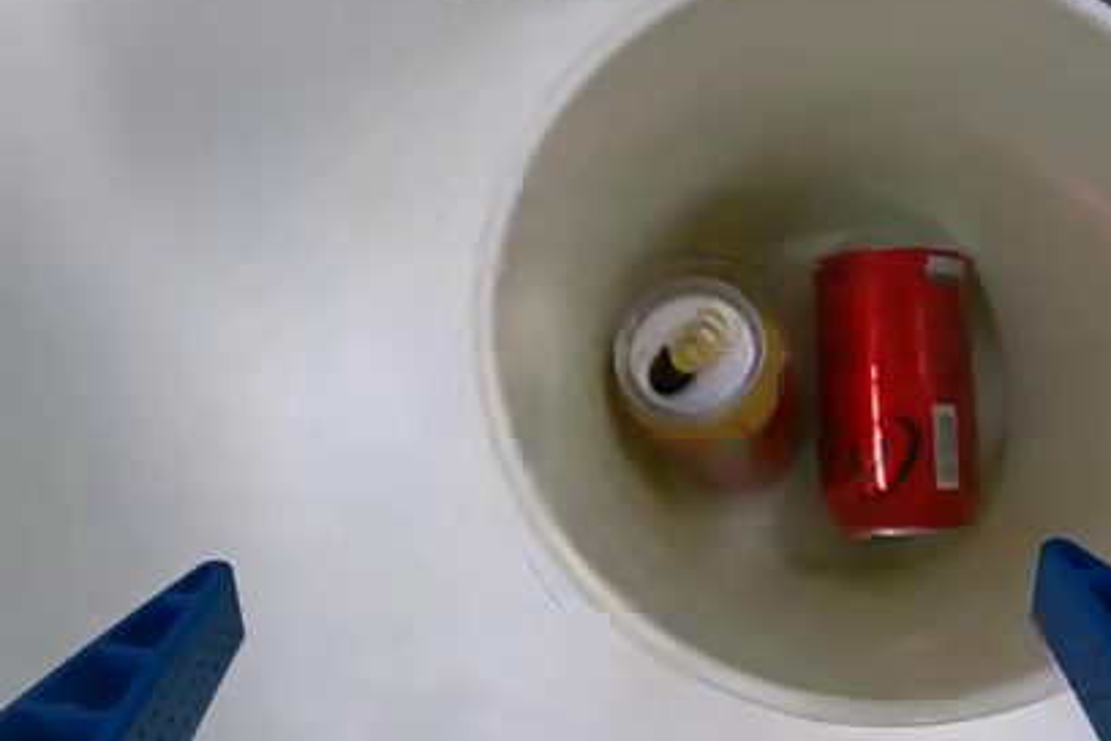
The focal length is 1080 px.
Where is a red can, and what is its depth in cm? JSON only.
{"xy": [897, 388], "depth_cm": 42.5}
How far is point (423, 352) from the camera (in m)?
0.532
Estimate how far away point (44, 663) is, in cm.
50.9
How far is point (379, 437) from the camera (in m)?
0.524
